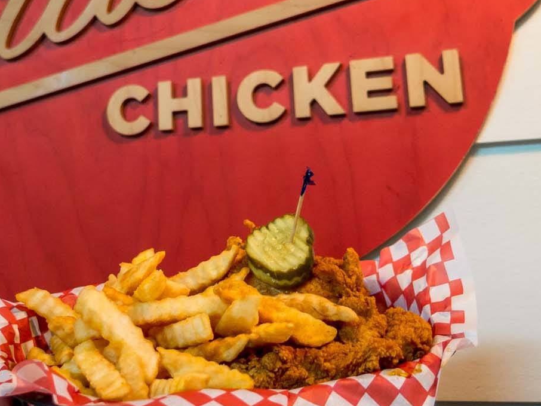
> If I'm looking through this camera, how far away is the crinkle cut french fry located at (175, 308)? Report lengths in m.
approximately 0.45 m
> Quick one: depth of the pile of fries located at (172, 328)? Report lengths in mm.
approximately 452 mm
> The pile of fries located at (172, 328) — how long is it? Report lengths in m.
approximately 0.17 m
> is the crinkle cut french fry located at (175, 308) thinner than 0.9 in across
yes
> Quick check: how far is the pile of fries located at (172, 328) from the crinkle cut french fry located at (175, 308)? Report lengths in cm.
approximately 1 cm
